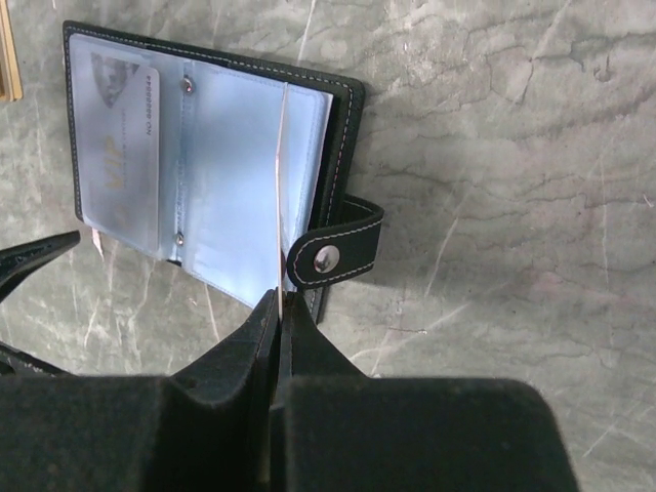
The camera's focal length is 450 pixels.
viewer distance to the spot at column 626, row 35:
5 inches
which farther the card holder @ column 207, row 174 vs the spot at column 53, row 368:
the spot at column 53, row 368
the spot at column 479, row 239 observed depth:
6 inches
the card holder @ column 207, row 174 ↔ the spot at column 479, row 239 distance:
4 inches
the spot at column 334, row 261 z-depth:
6 inches
